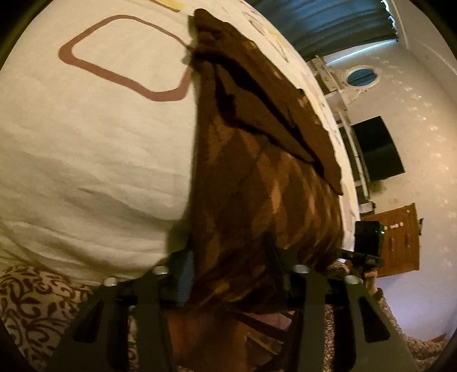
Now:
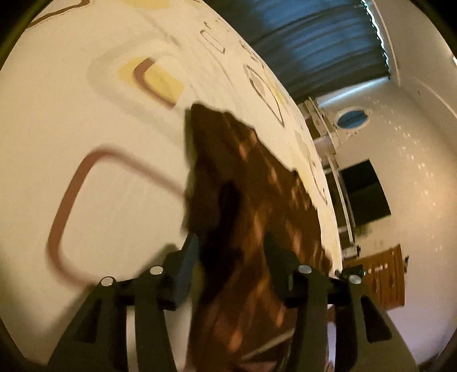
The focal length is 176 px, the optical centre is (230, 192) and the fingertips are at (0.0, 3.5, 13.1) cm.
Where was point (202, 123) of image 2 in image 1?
[203, 19]
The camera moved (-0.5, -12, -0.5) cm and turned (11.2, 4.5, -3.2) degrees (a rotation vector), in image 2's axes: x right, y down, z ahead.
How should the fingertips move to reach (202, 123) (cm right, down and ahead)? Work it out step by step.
Same point in image 1: (203, 19)
Lens distortion: too large to triangulate
Depth by eye ≈ 18.6 cm
Right of the camera ≈ -3.2 cm
Down from the camera ≈ -7.7 cm
Offset = (right, down, depth) - fingertips = (-3.2, -7.7, 18.6) - (0.0, 3.5, 13.1) = (-3.2, -11.2, 5.5) cm
Between the fingers? no
